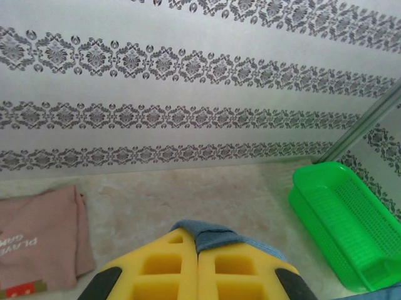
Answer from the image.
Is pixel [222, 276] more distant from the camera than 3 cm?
yes
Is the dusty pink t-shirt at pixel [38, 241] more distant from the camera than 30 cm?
yes
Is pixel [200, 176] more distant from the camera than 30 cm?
yes
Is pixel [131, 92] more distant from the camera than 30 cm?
yes
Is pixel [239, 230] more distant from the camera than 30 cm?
yes
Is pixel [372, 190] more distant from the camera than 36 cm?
yes
